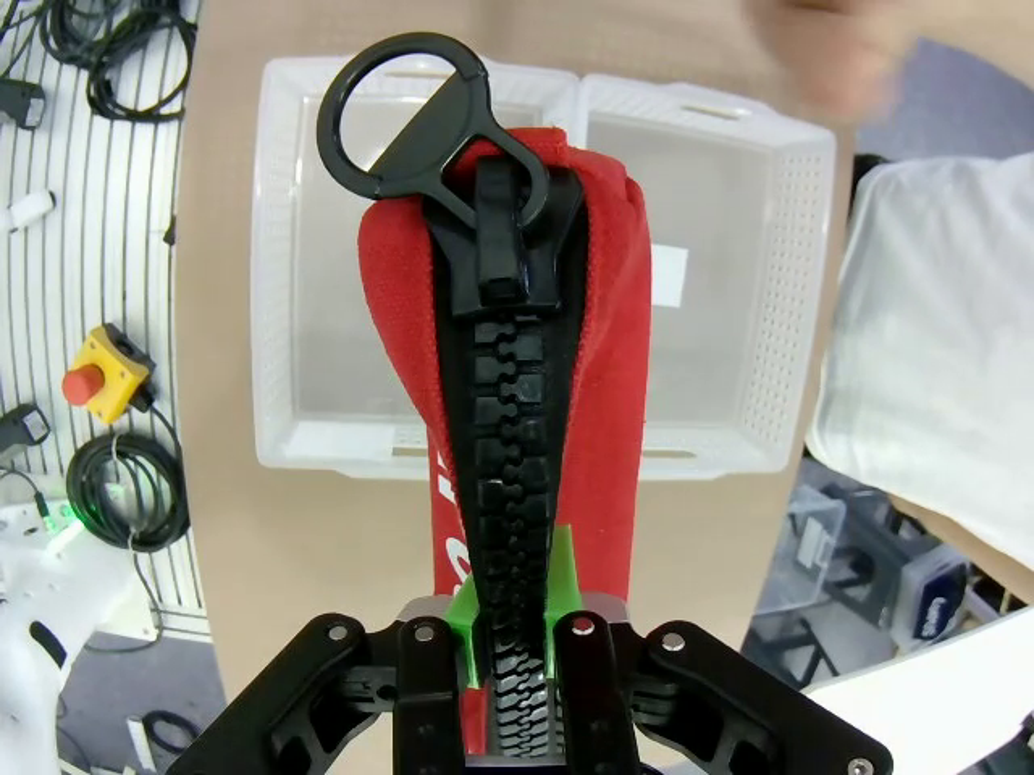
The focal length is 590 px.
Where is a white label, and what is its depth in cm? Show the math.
Pixel: (669, 259)
Endpoints: (669, 246), (669, 305)
Size in the image = 305 - 246 = 59 px
Physical size: about 5.0 cm
Depth = focal length * physical size / size in the image = 590 * 5.0 / 59 = 50.0 cm
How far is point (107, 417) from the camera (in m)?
0.51
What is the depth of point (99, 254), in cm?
50.6
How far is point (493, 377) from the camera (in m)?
0.11
